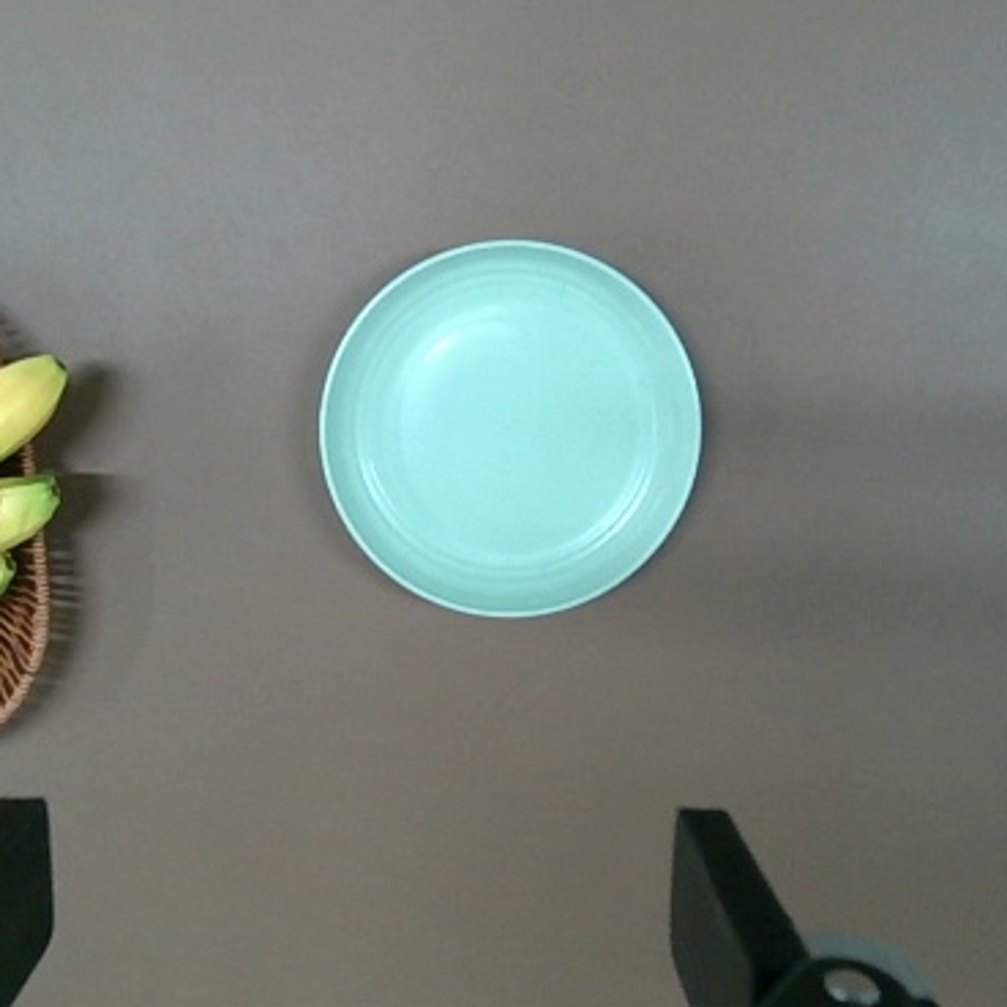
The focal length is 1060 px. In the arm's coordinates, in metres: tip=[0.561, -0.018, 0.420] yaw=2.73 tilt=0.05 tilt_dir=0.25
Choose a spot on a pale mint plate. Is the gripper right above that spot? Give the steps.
Pale mint plate: at (511, 432)
Going straight down, the gripper lands at: (446, 488)
Offset right in the picture ≈ 0.036 m
Offset up in the picture ≈ 0.030 m
Picture right, in the arm's axes = (cos(yaw), sin(yaw)) = (cos(2.73), sin(2.73)) = (-0.916, 0.400)
Picture up, in the arm's axes = (-sin(yaw), cos(yaw)) = (-0.400, -0.916)
Move = offset right · picture right + offset up · picture up = 0.036 · (-0.916, 0.400) + 0.030 · (-0.400, -0.916) = (-0.045, -0.013) m
New position = tip + move = (0.561, -0.018) + (-0.045, -0.013) = (0.516, -0.031) m
Distance to move = √((-0.045)² + (-0.013)²) = 0.047 m
Lined up (within 0.02 m)? 0.047 ≥ 0.02, so no
